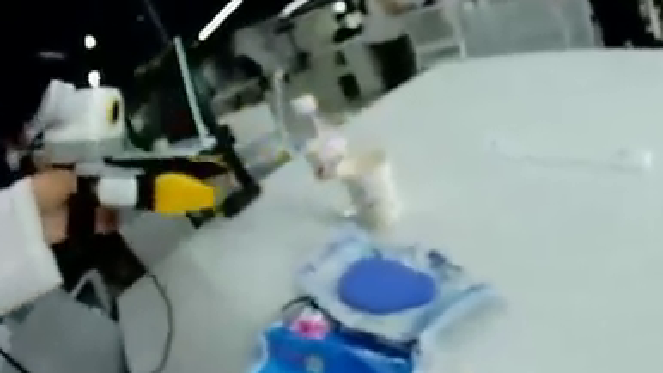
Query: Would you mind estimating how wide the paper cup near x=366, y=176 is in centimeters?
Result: 5.4
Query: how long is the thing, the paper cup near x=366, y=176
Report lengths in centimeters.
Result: 10.2
